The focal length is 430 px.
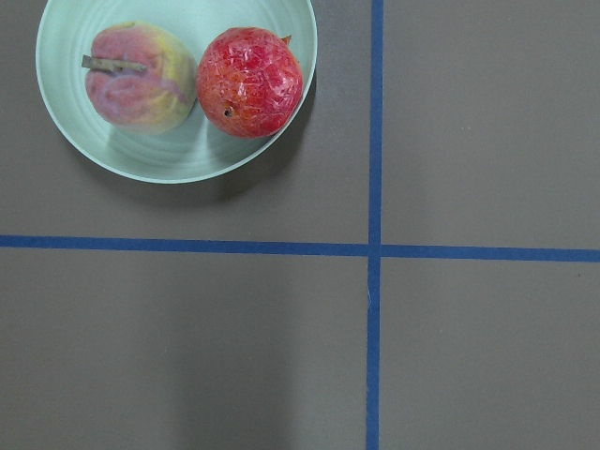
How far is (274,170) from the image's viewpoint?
14.26 inches

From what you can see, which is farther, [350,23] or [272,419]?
[350,23]

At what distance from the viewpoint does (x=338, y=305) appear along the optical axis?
0.352 m

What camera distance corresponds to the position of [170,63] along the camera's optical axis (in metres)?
0.295

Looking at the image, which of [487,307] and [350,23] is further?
[350,23]

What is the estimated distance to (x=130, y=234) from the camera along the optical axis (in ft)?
1.184

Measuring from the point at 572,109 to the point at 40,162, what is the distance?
0.450 m

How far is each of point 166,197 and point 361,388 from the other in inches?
8.80

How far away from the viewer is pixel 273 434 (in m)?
0.344

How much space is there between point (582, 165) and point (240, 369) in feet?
1.072

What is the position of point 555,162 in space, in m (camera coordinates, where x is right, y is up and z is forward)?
(0.211, 0.050, 0.357)

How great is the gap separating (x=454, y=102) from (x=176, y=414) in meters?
0.343

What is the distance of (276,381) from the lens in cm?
34.8

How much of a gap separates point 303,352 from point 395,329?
76 mm

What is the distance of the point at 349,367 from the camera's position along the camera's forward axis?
13.67 inches

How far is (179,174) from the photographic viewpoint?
342 millimetres

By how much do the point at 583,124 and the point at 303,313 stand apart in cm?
28.1

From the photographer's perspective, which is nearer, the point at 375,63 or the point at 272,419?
the point at 272,419

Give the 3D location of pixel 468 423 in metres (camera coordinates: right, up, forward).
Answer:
(0.133, -0.158, 0.341)

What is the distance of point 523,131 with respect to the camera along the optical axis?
0.359 meters

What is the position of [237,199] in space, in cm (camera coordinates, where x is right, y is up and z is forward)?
(-5.2, 2.0, 36.1)
